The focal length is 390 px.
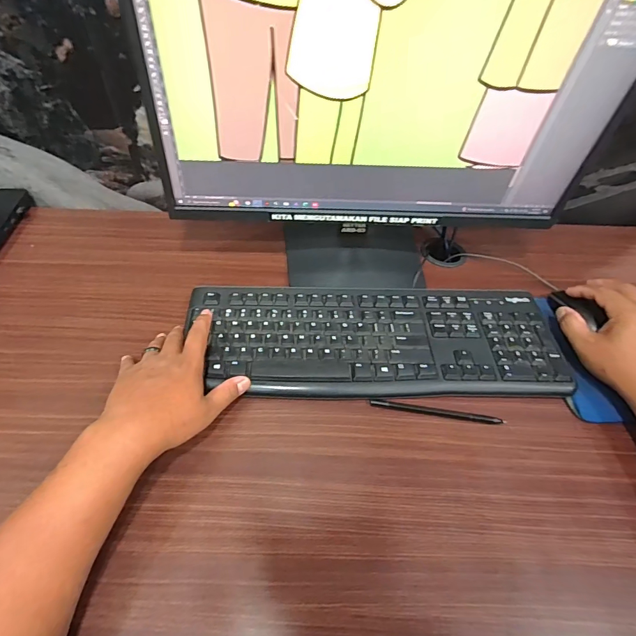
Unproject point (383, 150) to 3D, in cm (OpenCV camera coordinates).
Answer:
(7.1, -19.0, 44.8)

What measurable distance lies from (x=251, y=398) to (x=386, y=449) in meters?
0.148

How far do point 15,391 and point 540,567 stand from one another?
541 mm

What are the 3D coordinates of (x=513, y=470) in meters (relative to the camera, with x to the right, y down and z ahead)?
(0.187, 0.149, 0.398)

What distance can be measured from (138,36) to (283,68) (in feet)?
0.446

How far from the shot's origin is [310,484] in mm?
373

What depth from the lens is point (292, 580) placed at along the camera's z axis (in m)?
0.320

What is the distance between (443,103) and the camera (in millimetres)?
416

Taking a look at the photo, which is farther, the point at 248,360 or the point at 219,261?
the point at 219,261

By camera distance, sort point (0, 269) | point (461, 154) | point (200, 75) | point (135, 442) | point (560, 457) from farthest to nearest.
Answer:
point (0, 269) > point (461, 154) > point (560, 457) > point (200, 75) > point (135, 442)

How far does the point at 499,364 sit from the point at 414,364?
0.319ft

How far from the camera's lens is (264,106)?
1.318 ft

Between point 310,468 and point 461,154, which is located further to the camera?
point 461,154

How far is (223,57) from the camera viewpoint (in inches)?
14.36

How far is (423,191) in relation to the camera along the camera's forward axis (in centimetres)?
49.3

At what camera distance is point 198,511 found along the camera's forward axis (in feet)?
1.131

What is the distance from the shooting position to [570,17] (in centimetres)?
36.8

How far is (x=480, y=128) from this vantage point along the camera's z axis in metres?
0.442

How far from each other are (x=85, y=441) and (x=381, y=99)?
1.395ft

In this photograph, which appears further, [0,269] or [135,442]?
[0,269]

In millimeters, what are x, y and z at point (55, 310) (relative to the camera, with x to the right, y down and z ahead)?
(-344, -11, 473)

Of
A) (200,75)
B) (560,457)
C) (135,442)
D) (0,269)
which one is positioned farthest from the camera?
(0,269)

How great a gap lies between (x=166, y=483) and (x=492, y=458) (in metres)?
0.322
